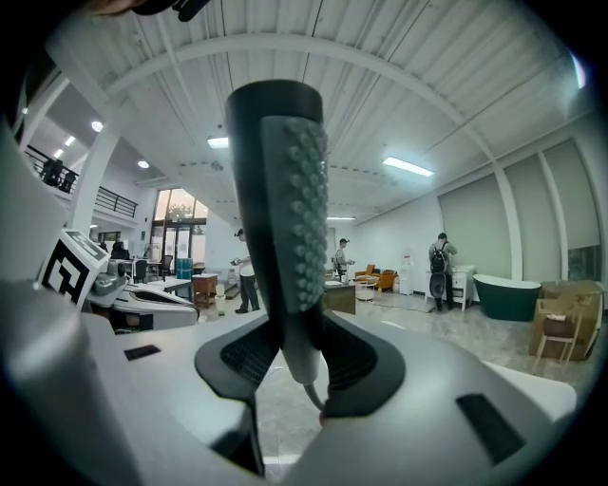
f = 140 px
viewer distance to the spot at (404, 224): 4.02 m.
the spot at (368, 147) depth estimate: 2.04 m.
the spot at (202, 269) depth: 5.43 m.
the spot at (421, 214) depth: 3.37 m.
camera depth of the spot at (369, 130): 1.68 m.
the spot at (329, 108) compared to the spot at (424, 306), nearer: The spot at (329, 108).
